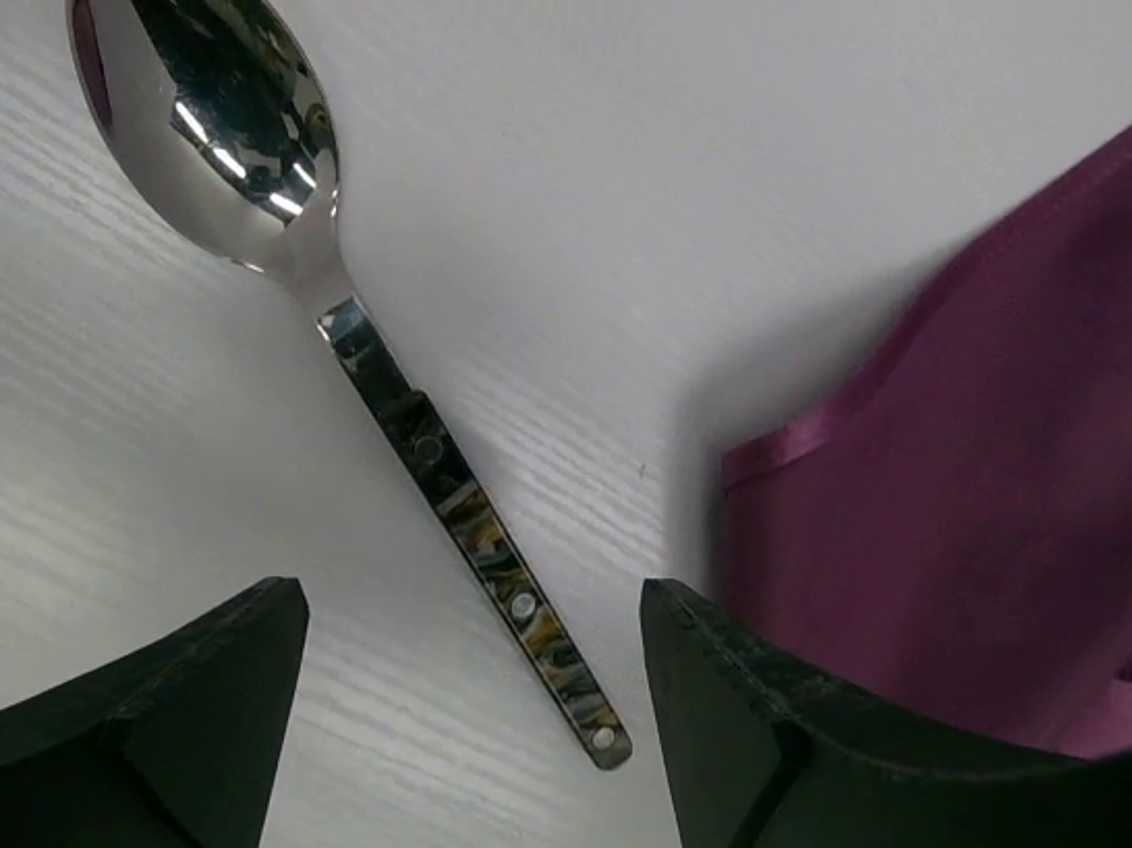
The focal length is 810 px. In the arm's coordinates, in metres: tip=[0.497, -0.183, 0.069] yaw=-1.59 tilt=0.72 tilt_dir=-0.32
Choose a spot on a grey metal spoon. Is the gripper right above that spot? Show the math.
Grey metal spoon: at (432, 446)
Going straight down, the gripper lands at: (423, 536)
Gap right in the picture ≈ 0.002 m
Gap up in the picture ≈ 0.022 m
Picture right, in the arm's axes = (cos(yaw), sin(yaw)) = (cos(-1.59), sin(-1.59)) = (-0.019, -1.000)
Picture up, in the arm's axes = (-sin(yaw), cos(yaw)) = (1.000, -0.019)
Move = gap right × picture right + gap up × picture up = 0.002 × (-0.019, -1.000) + 0.022 × (1.000, -0.019) = (0.022, -0.002) m
Target = tip + move = (0.497, -0.183) + (0.022, -0.002) = (0.519, -0.185) m
Distance to move = √(0.022² + (-0.002)²) = 0.022 m
Lined up (within 0.02 m)? 0.022 ≥ 0.02, so no
